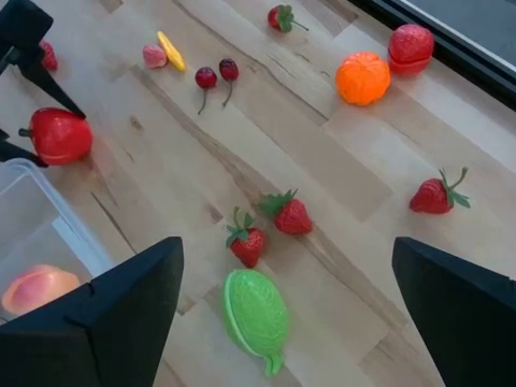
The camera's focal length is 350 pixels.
Pushing the orange at [363, 74] rightward: does that bring it nearer the image centre?
no
If this photo were cropped to just its right half, would most of the red fruit at [434, 198] survive the crop?
yes
If this photo were printed on thin paper and viewed from the printed side, on which side would the orange at [363, 74] be: right or left?
right
If a spotlight sweeping sideways lit the lime-green oval fruit at [256, 311] first and then the red fruit at [434, 198], which way was it moving, left or right?
right
